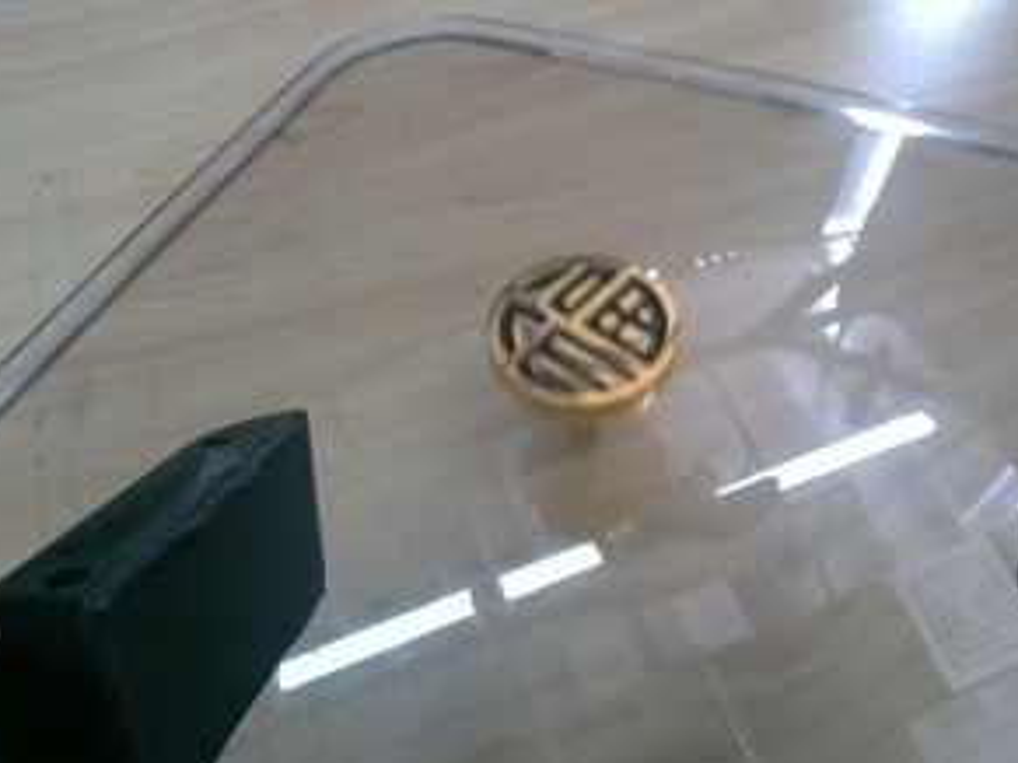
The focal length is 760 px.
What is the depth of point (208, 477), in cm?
7.0
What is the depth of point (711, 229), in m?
0.188
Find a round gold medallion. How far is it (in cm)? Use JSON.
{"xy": [582, 320], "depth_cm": 13.0}
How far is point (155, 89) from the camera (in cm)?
22.7
